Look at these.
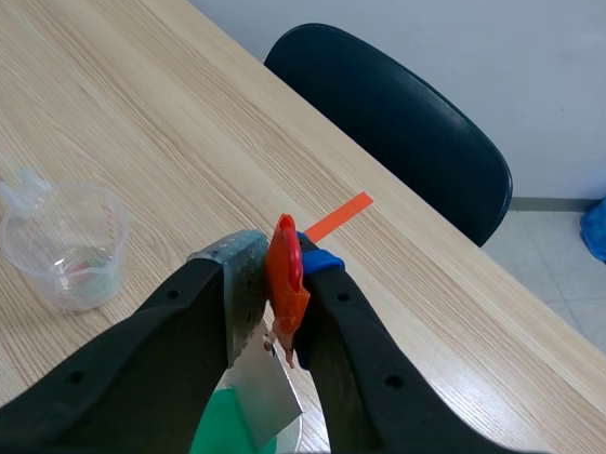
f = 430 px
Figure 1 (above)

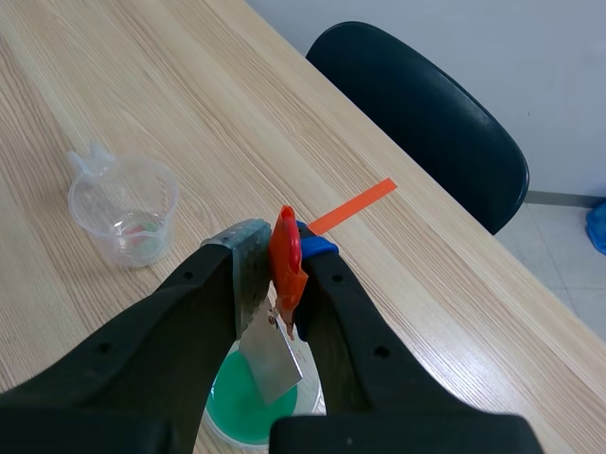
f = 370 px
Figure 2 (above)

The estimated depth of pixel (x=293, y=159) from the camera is 51.7 centimetres.
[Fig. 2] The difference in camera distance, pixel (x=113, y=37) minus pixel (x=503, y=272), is 8.1 centimetres.
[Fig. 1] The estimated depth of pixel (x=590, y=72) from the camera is 112.7 centimetres.
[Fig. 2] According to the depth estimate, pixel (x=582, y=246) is 152.1 centimetres from the camera.
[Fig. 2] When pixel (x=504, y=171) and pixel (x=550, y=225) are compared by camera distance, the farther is pixel (x=550, y=225).
